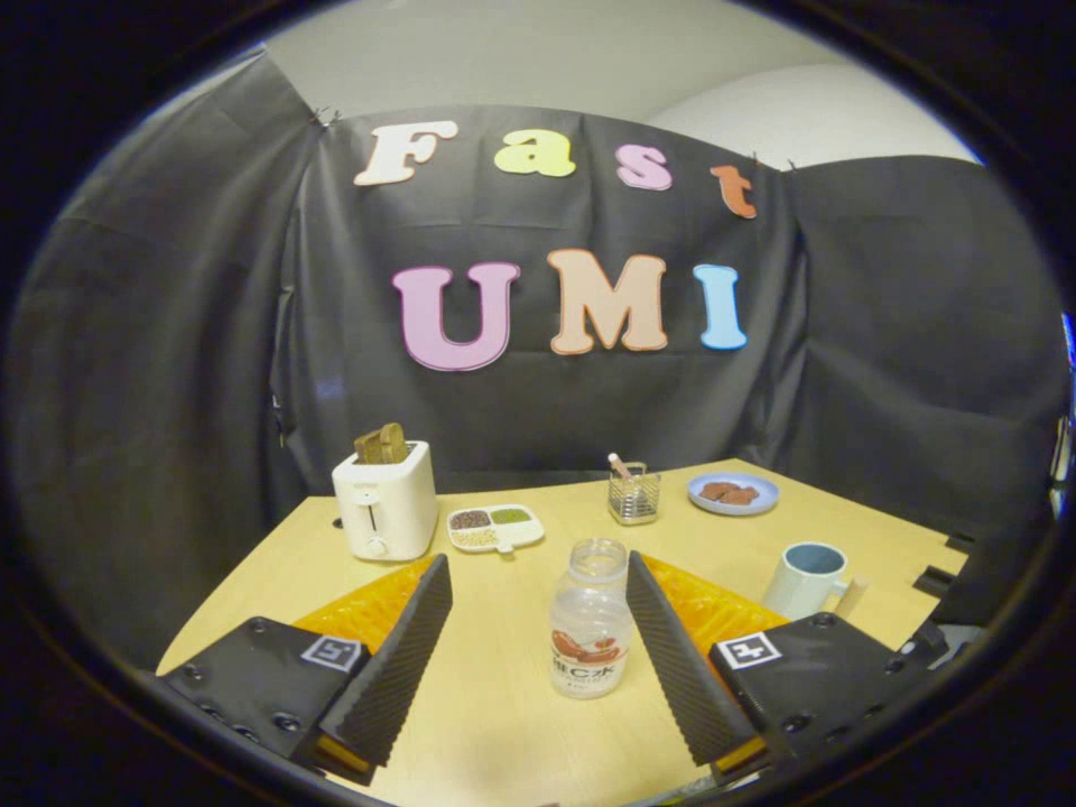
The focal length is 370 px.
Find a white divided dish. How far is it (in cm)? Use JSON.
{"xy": [479, 534], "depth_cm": 55.8}
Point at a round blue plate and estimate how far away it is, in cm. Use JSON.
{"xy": [762, 502], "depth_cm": 65.1}
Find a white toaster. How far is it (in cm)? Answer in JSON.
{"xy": [385, 491], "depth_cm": 44.3}
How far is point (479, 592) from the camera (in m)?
0.43
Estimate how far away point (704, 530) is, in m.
0.58
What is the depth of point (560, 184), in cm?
81.2
